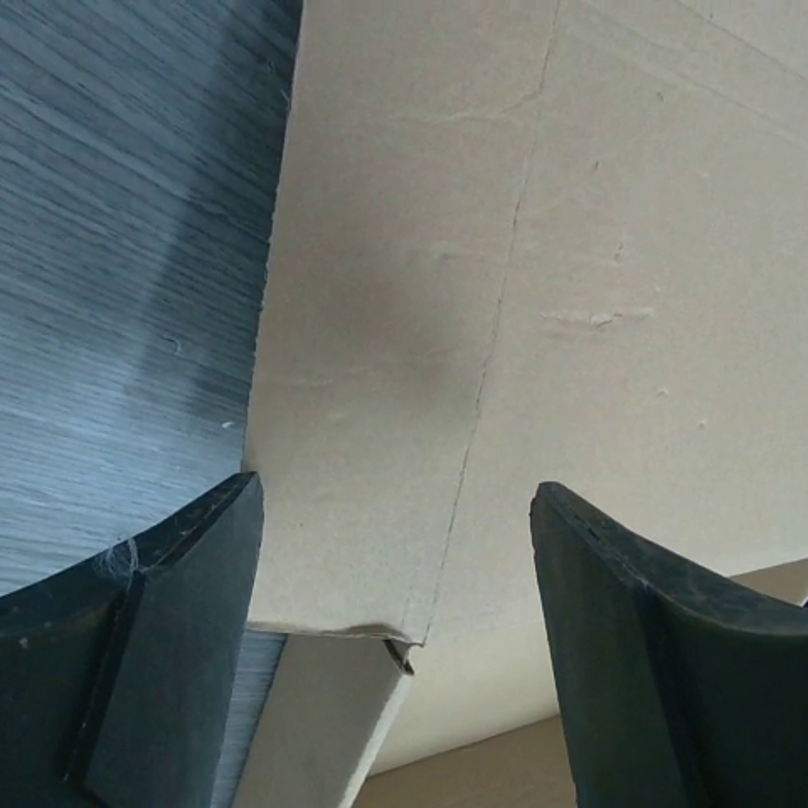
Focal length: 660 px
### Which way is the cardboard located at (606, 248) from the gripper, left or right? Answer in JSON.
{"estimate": "right"}

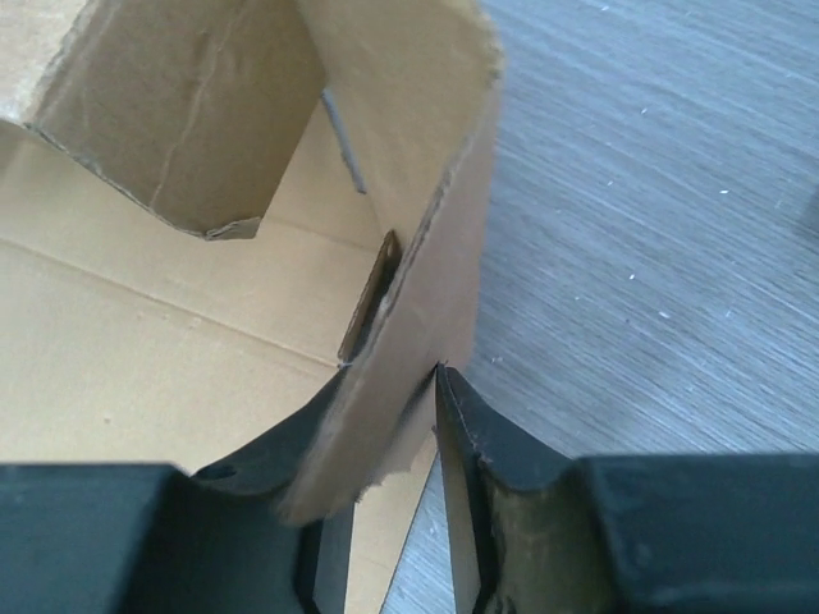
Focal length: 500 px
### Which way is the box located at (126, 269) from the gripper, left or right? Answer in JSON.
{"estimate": "left"}

